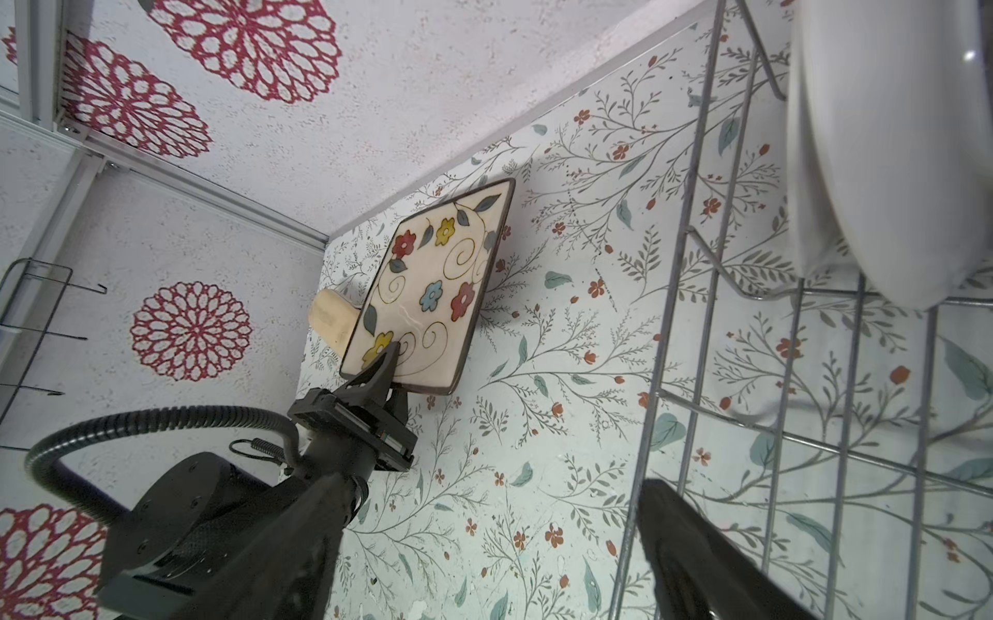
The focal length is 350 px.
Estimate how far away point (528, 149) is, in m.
0.433
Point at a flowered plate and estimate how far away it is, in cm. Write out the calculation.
Position in the image: (429, 285)
Edges: (396, 384), (451, 198)
Size in the image = √((451 - 396)² + (384 - 198)²) = 194 px
True size ≈ 21.2 cm
Depth = focal length × true size / size in the image = 350 × 21.2 / 194 = 38.2 cm
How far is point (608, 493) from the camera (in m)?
0.269
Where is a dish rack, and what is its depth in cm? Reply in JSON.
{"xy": [798, 291], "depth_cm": 21.1}
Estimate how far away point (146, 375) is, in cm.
57.1
